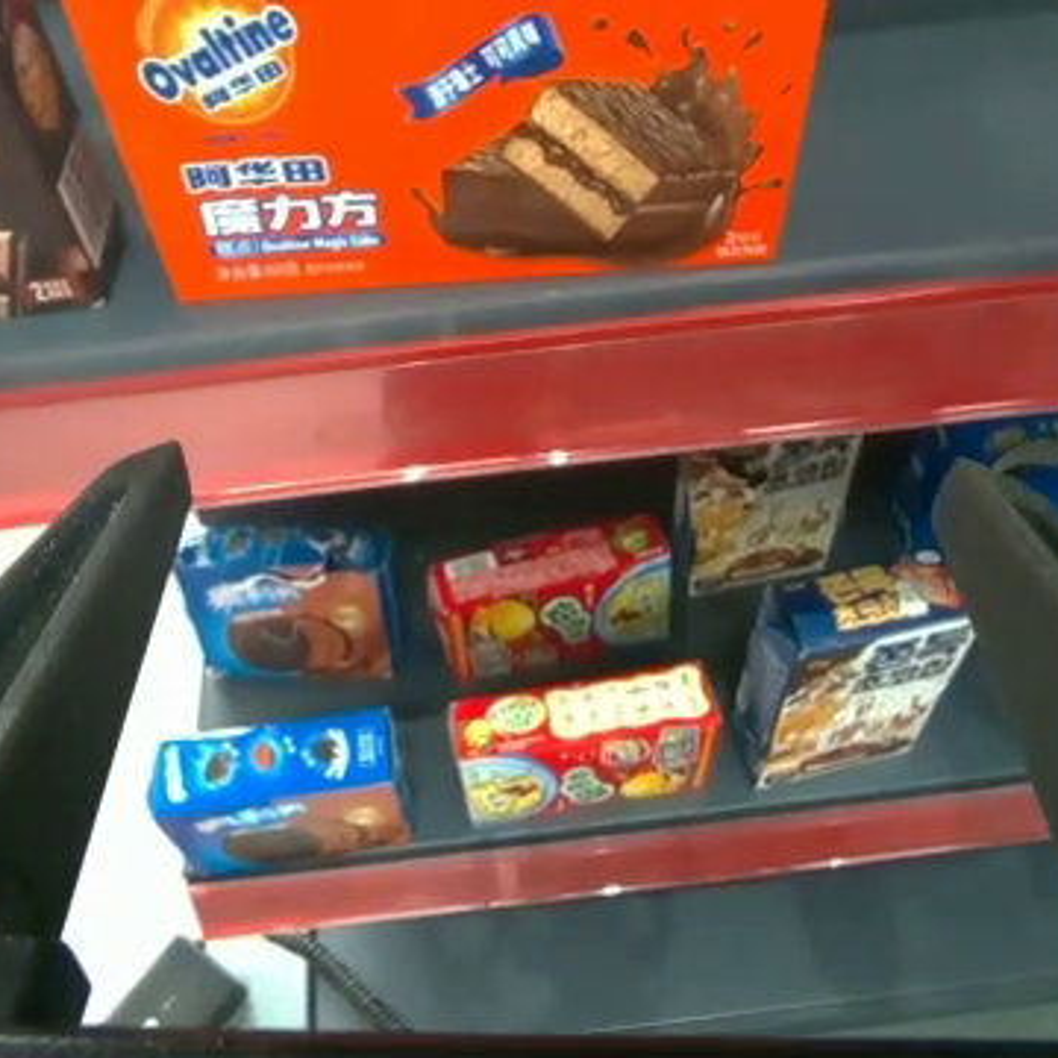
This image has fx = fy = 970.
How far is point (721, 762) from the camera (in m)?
0.630
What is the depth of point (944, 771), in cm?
61.0
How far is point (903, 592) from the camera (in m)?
0.518
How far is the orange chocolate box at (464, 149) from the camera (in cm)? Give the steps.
Actual size ≈ 18.1 cm
Opposite edges: (121, 149), (797, 149)
Apparent size = 797 - 121 = 676 px
Distance = focal length * actual size / apparent size = 970 * 18.1 / 676 = 26.0 cm
